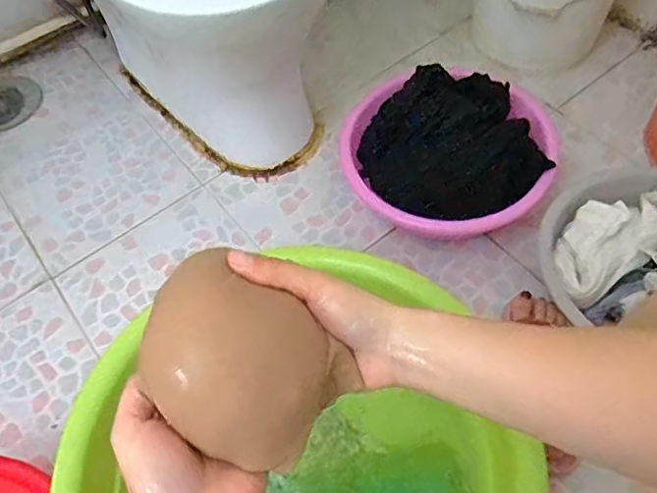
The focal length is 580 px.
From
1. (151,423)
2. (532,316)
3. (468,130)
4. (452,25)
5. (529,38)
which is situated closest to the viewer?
(151,423)

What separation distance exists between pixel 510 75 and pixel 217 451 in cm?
99.4

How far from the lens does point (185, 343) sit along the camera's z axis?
333mm

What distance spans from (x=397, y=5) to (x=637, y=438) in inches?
40.05

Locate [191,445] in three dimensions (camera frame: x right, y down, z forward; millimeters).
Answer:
(-78, 113, 328)

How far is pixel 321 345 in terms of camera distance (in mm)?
368

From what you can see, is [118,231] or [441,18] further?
[441,18]

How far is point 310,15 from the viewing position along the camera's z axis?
91.0 cm

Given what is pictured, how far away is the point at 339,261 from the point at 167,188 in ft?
1.556

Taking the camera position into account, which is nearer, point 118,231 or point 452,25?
point 118,231

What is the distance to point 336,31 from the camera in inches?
45.56

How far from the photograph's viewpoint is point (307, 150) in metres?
1.056

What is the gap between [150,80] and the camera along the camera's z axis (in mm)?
1090

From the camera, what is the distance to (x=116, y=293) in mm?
932

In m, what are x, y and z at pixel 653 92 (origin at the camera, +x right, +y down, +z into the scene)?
(0.581, -0.275, 1.031)

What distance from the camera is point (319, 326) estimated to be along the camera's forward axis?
0.374 metres

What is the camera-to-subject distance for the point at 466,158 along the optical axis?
2.977 ft

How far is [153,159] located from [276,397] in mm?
818

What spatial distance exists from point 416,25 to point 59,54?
2.475 ft

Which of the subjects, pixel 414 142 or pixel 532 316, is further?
pixel 414 142

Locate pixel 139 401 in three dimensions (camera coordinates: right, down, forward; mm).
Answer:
(-109, 89, 334)

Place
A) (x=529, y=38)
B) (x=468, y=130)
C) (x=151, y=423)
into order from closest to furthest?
(x=151, y=423), (x=468, y=130), (x=529, y=38)

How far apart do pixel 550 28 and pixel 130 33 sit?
732 mm
